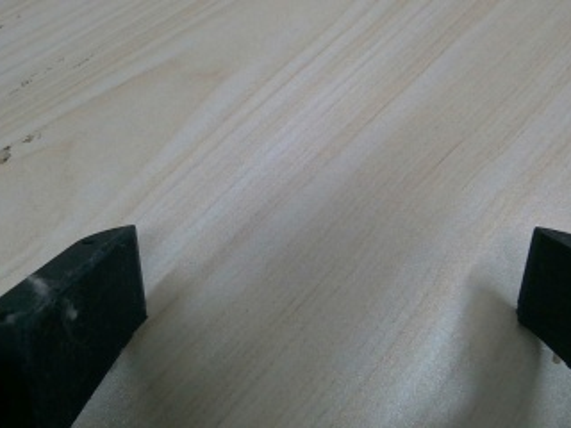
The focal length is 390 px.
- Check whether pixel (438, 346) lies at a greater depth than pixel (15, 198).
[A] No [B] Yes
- [A] No
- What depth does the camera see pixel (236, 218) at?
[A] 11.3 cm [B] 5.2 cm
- [A] 11.3 cm
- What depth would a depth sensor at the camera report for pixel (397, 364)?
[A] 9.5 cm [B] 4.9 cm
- [A] 9.5 cm
